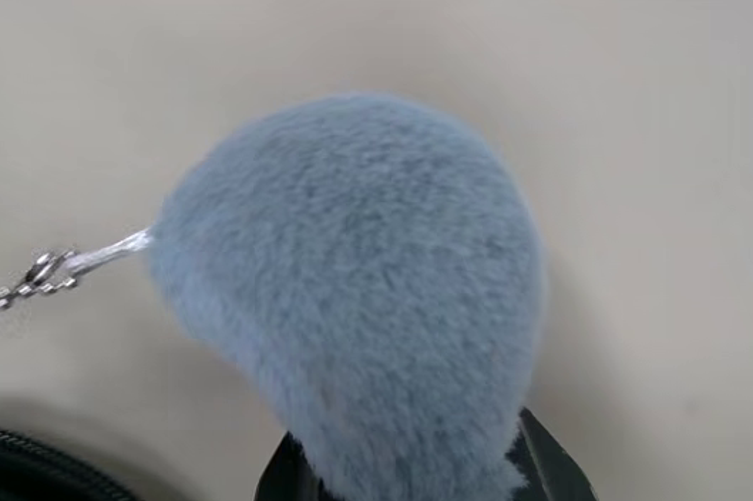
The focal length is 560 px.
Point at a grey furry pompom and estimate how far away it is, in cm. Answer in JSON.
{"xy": [352, 286], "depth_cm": 6.4}
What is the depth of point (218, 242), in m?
0.07
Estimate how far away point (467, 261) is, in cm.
6.7
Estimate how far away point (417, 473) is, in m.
0.06
